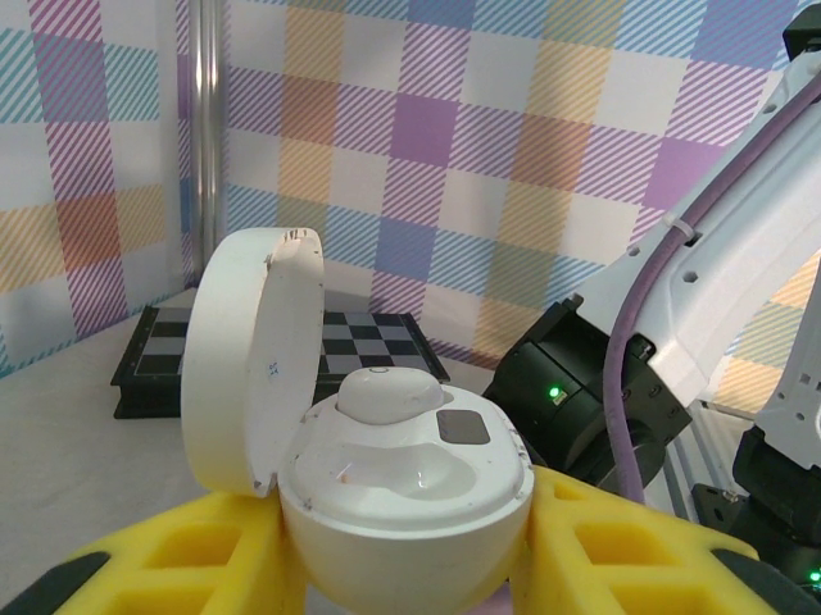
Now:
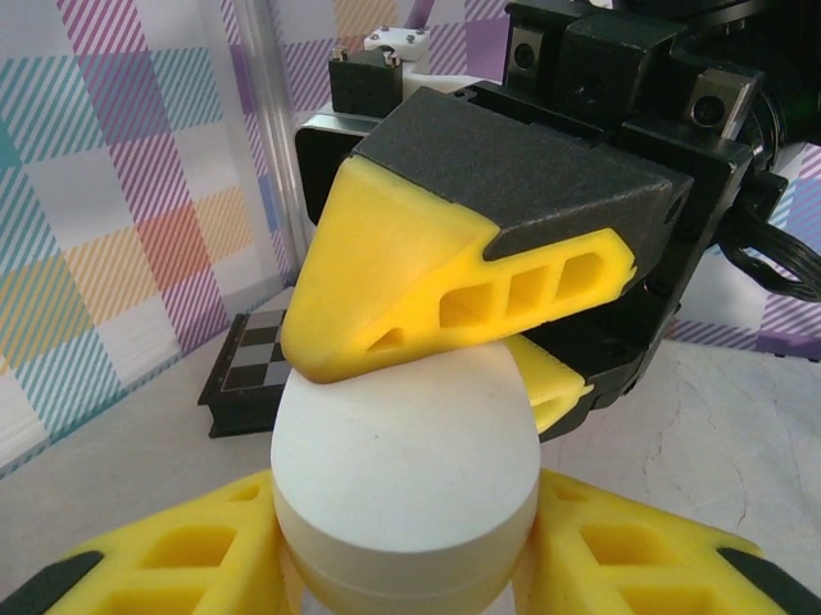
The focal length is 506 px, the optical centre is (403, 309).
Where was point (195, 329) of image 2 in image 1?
[94, 315]
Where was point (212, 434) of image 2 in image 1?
[117, 415]
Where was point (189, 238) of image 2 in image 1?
[104, 226]
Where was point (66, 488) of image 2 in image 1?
out of view
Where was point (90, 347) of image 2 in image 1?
out of view
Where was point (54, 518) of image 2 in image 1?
out of view
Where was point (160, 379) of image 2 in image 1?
[55, 359]
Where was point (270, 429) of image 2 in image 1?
[176, 416]
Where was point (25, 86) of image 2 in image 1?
out of view
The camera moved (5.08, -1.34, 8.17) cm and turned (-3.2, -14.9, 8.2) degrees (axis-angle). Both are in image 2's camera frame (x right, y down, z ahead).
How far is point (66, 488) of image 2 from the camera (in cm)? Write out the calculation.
In image 1: out of view, so can't triangulate
Estimated depth: about 44.1 cm
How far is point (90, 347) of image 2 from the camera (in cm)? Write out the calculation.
In image 1: out of view, so can't triangulate
Estimated depth: about 54.5 cm
